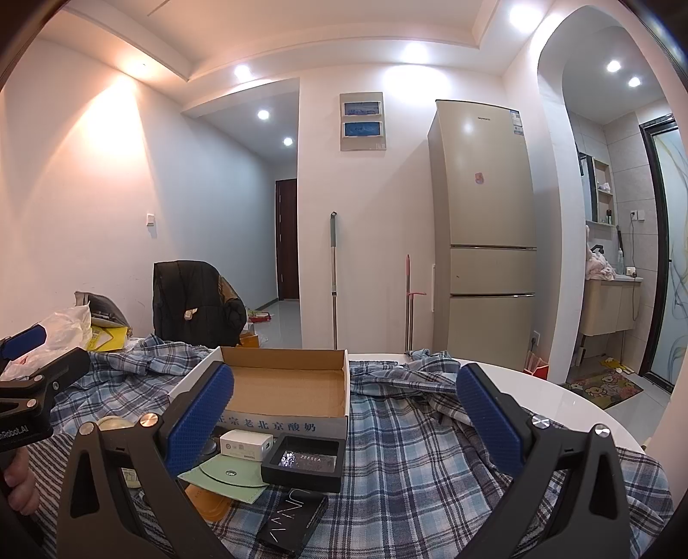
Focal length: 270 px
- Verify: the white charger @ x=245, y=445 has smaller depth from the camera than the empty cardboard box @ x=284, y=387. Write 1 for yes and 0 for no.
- 1
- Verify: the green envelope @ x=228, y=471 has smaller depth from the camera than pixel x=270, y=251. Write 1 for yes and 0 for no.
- 1
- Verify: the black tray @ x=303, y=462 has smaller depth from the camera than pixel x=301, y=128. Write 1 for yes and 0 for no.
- 1
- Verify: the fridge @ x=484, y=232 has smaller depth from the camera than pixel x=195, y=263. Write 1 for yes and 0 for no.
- 1
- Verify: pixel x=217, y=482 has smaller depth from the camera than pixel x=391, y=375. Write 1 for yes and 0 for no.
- 1
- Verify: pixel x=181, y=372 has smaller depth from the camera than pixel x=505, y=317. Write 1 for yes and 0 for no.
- 1
